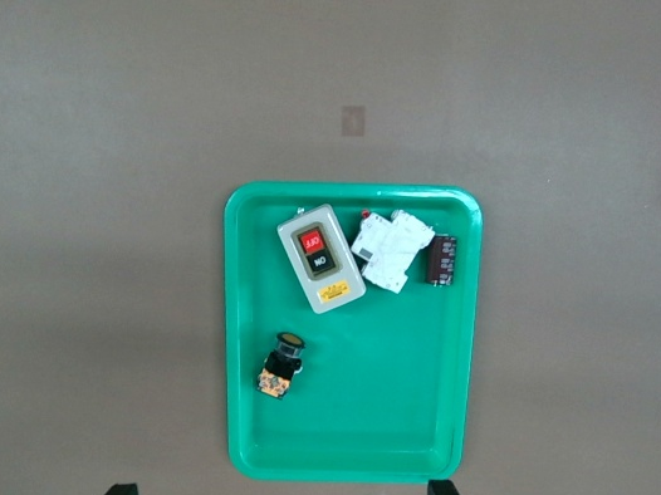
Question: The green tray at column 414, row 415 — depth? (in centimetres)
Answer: 56.7

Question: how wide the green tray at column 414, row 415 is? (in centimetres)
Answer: 26.4

